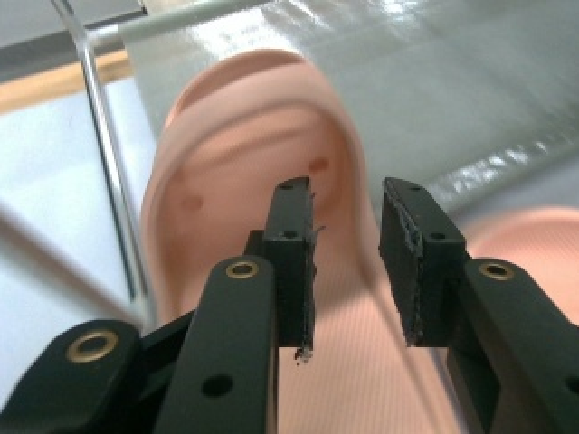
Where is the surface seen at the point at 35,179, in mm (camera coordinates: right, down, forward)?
(-150, -22, 245)

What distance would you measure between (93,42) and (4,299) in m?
0.201

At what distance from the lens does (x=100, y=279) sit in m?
0.204

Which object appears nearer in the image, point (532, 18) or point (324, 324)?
point (324, 324)

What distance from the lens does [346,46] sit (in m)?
0.283

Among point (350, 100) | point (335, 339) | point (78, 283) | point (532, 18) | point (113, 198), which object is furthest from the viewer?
point (532, 18)

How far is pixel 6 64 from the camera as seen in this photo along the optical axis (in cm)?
31.9

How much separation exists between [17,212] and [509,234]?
25.5 centimetres

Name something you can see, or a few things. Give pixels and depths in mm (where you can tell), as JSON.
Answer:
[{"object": "shelf", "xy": [109, 181], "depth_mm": 234}, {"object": "back slipper", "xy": [237, 170]}]

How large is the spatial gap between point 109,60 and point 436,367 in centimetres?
29.9

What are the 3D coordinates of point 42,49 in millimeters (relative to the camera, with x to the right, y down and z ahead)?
(-193, -131, 323)

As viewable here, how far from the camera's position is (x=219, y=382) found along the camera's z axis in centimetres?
5.3

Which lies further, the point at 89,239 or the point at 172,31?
the point at 172,31

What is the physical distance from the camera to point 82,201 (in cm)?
23.2

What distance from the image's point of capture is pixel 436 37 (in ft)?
0.914

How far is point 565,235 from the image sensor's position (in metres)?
0.153

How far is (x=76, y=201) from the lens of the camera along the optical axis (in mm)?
232

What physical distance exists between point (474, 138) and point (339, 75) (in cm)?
10.0
